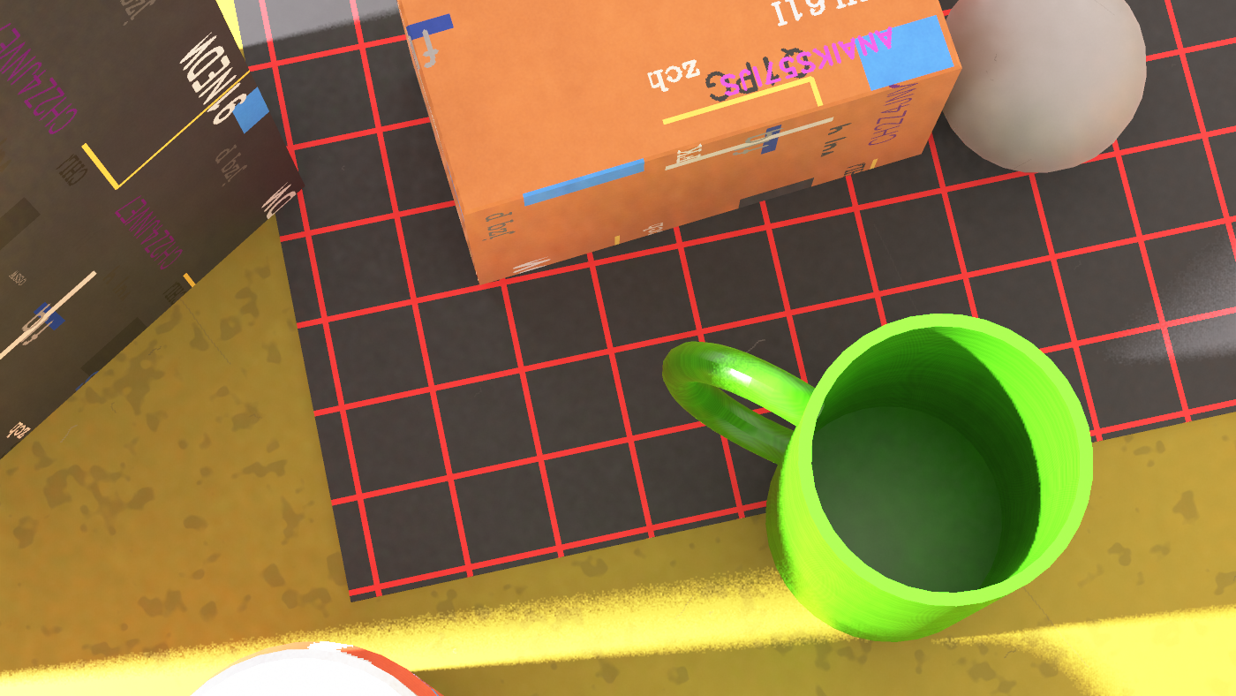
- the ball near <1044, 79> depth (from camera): 0.62 m
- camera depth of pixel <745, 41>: 0.59 m
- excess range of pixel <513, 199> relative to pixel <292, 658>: 0.09 m
